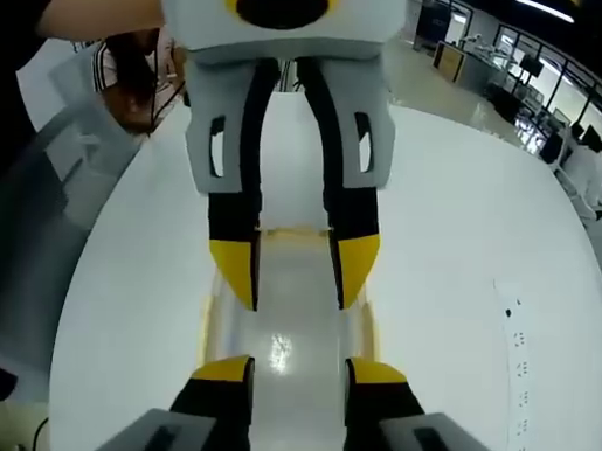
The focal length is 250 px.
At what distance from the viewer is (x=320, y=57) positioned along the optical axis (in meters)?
0.086

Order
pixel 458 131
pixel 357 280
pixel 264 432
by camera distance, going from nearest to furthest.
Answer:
pixel 357 280
pixel 264 432
pixel 458 131

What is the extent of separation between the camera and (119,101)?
627mm

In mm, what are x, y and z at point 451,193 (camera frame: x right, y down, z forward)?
(248, -56, 349)

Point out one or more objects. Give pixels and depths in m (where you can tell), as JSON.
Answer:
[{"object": "grey sleeve", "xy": [49, 208]}, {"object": "container", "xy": [288, 338], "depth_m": 0.211}, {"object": "table", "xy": [445, 233], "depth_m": 0.297}]

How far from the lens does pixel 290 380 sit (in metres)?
0.187

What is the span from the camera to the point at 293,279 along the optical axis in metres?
0.247

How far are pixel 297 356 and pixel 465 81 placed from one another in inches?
197.58

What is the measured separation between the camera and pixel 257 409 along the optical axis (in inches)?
6.62

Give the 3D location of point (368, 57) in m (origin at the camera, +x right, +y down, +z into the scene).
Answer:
(0.029, -0.071, 0.083)

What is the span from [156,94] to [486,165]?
998mm

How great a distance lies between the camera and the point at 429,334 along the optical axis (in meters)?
0.215

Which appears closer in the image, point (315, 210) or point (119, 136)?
point (315, 210)

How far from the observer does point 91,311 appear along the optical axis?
199 millimetres

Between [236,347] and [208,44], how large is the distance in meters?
0.225

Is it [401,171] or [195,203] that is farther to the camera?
[401,171]

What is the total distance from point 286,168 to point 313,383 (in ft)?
0.908

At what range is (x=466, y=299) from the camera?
24.0 centimetres
